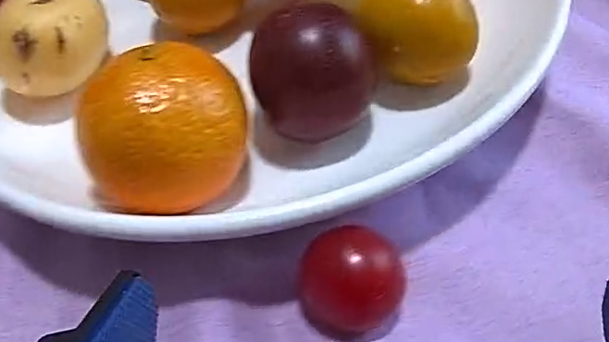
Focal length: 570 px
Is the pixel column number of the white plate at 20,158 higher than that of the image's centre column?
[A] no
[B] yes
[A]

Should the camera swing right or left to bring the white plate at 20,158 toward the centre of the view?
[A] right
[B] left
[B]

